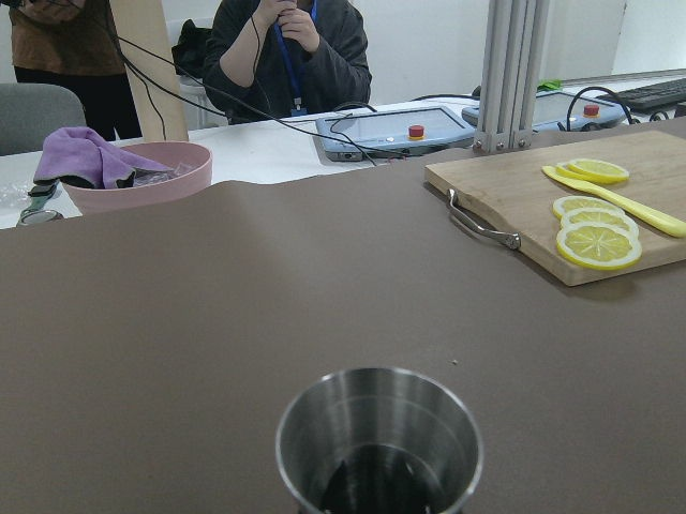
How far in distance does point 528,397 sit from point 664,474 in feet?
0.23

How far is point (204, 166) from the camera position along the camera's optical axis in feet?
2.16

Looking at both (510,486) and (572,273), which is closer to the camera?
(510,486)

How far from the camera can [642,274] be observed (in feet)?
1.24

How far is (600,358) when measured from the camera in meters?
0.30

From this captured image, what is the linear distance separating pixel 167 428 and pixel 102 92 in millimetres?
1372

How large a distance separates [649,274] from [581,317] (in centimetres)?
8.6

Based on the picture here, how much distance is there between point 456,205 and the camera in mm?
499

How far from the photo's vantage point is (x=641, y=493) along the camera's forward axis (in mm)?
224

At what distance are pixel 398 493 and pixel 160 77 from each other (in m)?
1.02

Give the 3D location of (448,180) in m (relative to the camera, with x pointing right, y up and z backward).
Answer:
(0.108, 0.082, -0.511)

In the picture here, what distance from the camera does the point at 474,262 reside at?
0.40 meters

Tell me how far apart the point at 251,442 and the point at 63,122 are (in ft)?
3.60

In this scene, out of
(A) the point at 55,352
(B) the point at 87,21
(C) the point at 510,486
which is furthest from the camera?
(B) the point at 87,21

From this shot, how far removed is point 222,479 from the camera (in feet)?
0.79

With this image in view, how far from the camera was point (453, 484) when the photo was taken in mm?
195

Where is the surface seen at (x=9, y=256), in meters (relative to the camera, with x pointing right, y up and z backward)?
(-0.299, 0.003, -0.445)

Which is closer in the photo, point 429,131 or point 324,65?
point 429,131

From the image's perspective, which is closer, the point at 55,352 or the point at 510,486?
the point at 510,486

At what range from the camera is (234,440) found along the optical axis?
26.0 cm

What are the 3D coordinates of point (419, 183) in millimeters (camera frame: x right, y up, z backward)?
(85, 85, -555)

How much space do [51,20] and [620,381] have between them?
4.885 feet

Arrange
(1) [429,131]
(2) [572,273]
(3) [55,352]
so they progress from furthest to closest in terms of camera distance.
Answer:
(1) [429,131], (2) [572,273], (3) [55,352]
